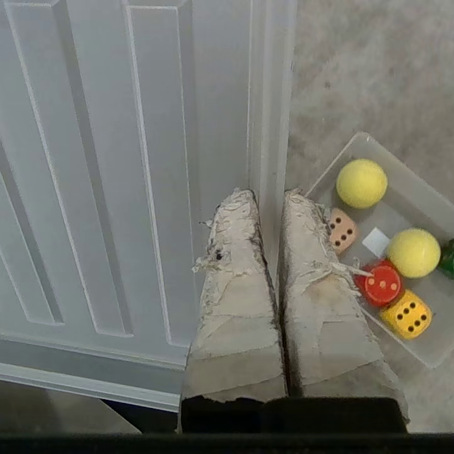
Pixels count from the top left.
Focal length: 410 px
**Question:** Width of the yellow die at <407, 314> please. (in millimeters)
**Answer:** 54 mm

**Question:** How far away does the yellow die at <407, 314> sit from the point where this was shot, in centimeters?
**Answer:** 51.5 cm

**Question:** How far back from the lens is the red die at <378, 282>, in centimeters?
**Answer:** 51.5 cm

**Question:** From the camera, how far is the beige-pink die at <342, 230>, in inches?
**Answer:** 20.4 in

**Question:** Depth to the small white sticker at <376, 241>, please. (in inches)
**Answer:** 22.2 in

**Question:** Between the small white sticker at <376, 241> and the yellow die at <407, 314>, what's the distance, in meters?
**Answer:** 0.107 m

